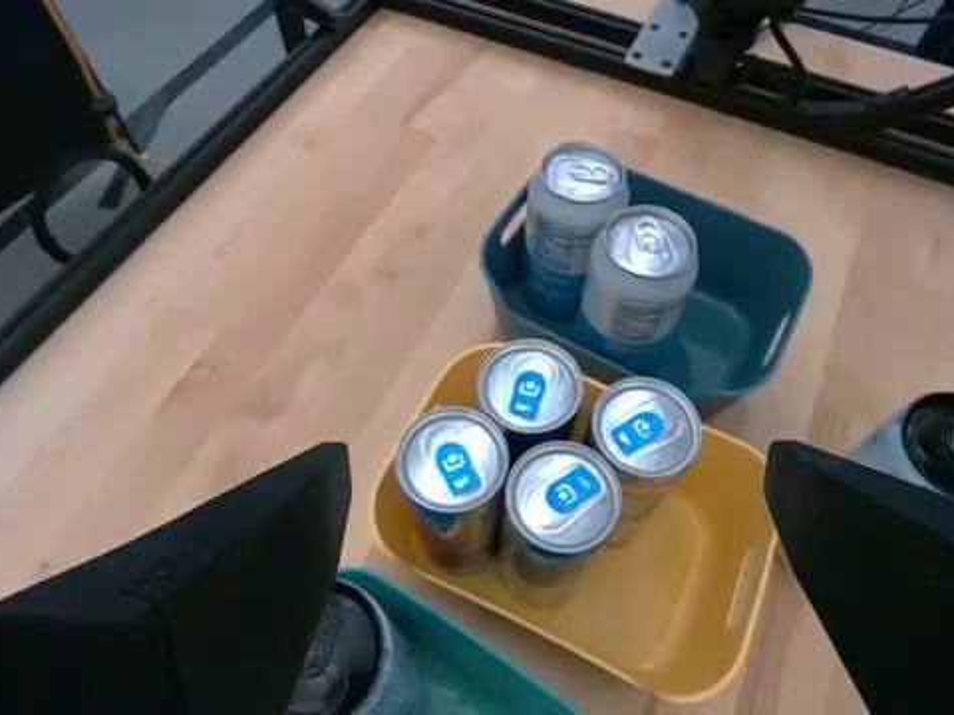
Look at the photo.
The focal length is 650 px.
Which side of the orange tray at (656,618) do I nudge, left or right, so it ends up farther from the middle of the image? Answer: left
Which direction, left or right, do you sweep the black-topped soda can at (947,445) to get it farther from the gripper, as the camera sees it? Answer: right
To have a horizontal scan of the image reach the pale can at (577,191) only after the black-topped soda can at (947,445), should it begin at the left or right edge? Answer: right
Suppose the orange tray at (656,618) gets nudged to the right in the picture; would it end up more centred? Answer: no
